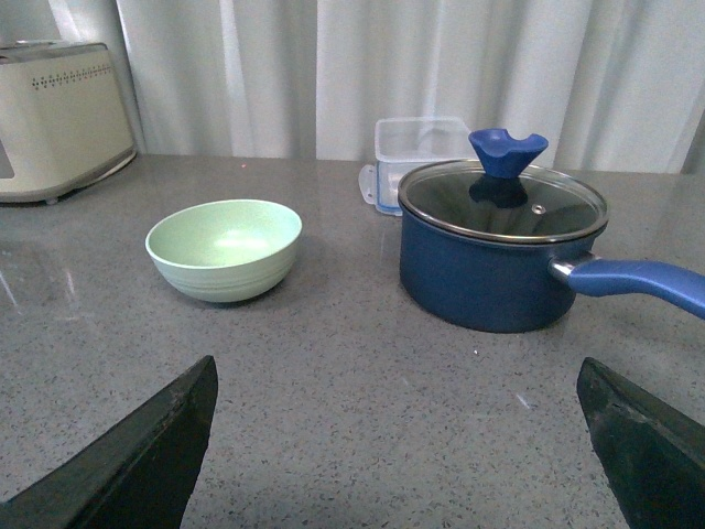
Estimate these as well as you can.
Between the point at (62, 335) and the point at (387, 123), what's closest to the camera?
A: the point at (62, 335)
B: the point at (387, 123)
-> A
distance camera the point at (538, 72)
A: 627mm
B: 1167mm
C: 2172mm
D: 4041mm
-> A
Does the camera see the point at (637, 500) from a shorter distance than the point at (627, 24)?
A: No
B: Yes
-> B
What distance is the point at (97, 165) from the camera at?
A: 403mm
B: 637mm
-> B
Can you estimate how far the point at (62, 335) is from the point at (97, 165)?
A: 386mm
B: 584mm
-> A
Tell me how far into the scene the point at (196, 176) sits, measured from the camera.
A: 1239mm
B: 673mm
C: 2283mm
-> B
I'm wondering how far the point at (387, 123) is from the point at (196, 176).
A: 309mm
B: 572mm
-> A
